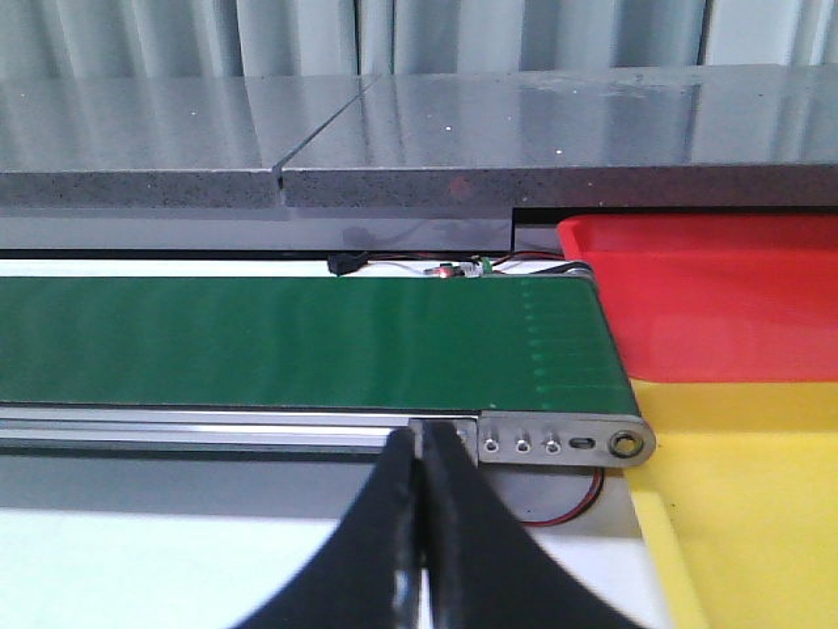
Question: What horizontal-and-vertical displacement aligns the gripper with the yellow tray seen at <735, 497>? Answer in a sentence.
Answer: Along its own axes, the gripper should go toward the yellow tray seen at <735, 497> by 164 millimetres right and 147 millimetres down.

